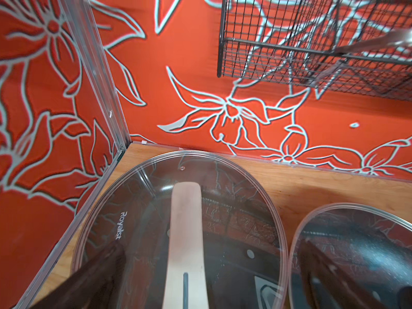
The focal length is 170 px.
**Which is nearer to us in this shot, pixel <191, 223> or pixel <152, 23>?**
pixel <191, 223>

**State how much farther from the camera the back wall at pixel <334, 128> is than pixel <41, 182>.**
roughly 11.0cm

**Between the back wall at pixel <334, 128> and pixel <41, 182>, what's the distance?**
roughly 64.0cm

